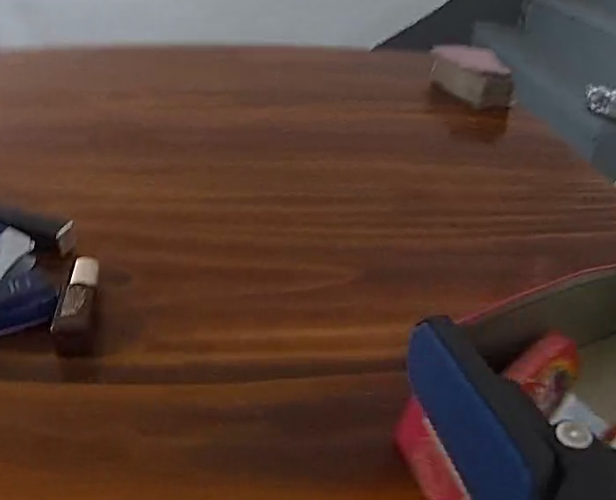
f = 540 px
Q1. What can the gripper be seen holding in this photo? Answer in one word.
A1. Nothing

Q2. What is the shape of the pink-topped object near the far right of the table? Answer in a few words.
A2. A rectangular block

Q3. What distance separates point [120, 328] from the camera?
A3. 27.4 cm

Q4. If I drew a straight line from the small pink-topped block at [469, 76] to point [417, 35], how long would it be?
A4. 141.9 cm

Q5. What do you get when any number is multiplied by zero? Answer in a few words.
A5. The result is zero

Q6. Camera-wise, the small pink-topped block at [469, 76] or point [337, 233], which is closer?
A6. Point [337, 233]

Q7. i need the depth for point [320, 190]
A7. 41.4 cm

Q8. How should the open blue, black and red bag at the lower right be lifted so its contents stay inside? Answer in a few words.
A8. Keep the opening facing up

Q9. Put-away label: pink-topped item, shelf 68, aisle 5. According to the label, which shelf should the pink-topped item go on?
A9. The pink-topped item should go on shelf 68.

